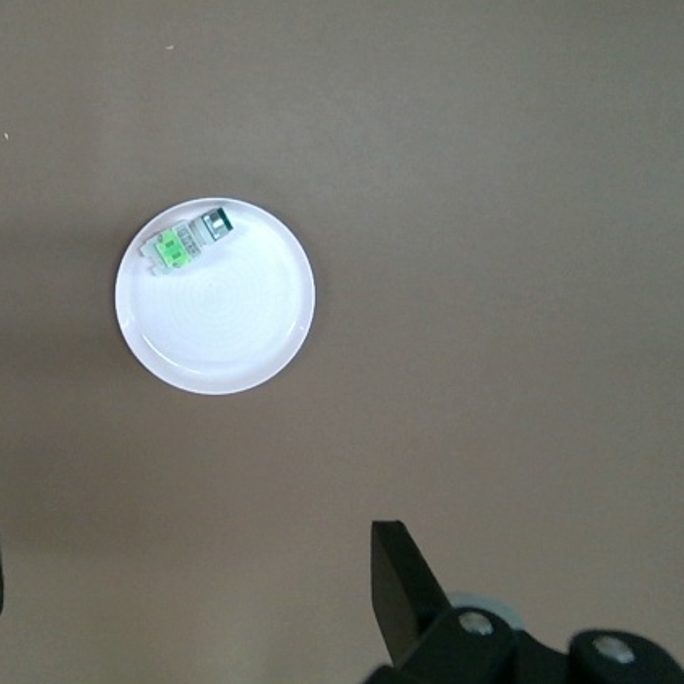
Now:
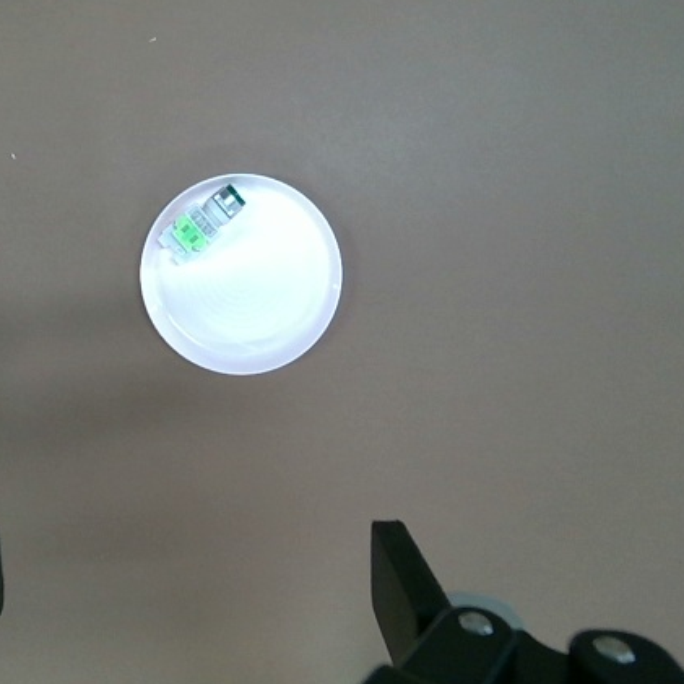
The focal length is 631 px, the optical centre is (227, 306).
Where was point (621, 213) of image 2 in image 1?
[579, 301]
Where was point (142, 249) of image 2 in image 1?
[122, 254]
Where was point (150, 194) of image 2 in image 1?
[140, 200]
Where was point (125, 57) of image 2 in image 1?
[139, 59]
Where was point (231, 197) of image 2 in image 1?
[220, 220]
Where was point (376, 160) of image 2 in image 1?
[366, 209]
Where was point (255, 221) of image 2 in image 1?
[239, 248]
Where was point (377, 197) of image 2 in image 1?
[360, 245]
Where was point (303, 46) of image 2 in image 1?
[317, 85]
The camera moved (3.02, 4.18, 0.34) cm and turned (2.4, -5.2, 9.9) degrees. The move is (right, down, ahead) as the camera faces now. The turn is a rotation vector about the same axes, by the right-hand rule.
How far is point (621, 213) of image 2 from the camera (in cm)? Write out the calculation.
Same point in image 1: (579, 301)
Lens distortion: small
Corrected for the turn = (579, 301) rotated by (-2.4, 5.2, -9.9) degrees = (653, 259)
Shift in y = 259 − 213 = 46 px
Pixels from centre = 259 − 306 = -47 px
Depth = (focal length × move down − pixels from centre × move ahead) / shift = (631 × 4.18 − (-47) × 0.34) / 46 = (2637.58 − (-15.98)) / 46 = 2653.56 / 46 = 57.7 cm
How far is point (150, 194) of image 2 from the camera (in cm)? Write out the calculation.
Same point in image 1: (140, 200)
Lens distortion: small
Corrected for the turn = (140, 200) rotated by (-2.4, 5.2, -9.9) degrees = (183, 239)
Shift in y = 239 − 194 = 45 px
Pixels from centre = 239 − 306 = -67 px
Depth = (focal length × move down − pixels from centre × move ahead) / shift = (631 × 4.18 − (-67) × 0.34) / 45 = (2637.58 − (-22.78)) / 45 = 2660.36 / 45 = 59.1 cm
